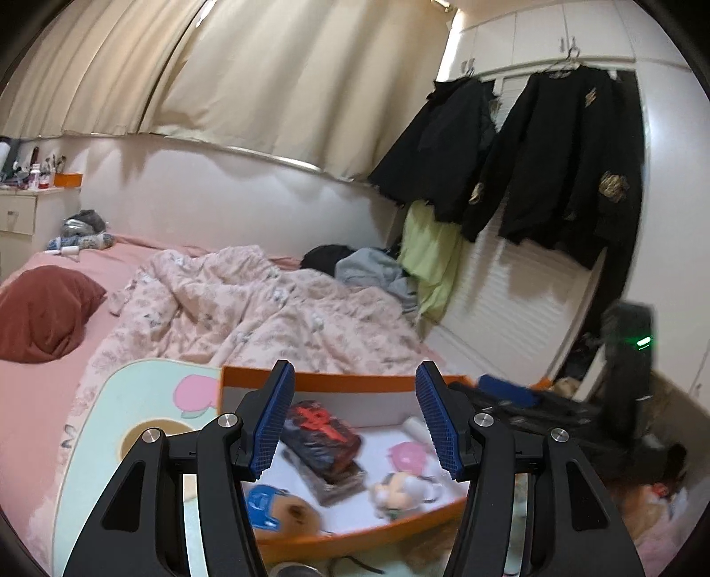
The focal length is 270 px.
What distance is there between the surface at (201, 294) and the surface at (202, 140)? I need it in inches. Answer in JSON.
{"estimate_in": 36.0}
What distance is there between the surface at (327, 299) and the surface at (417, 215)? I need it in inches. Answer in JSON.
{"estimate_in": 21.8}
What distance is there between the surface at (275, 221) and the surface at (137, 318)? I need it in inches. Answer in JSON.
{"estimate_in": 37.7}
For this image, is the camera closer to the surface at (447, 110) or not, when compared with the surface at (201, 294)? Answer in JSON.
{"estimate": false}
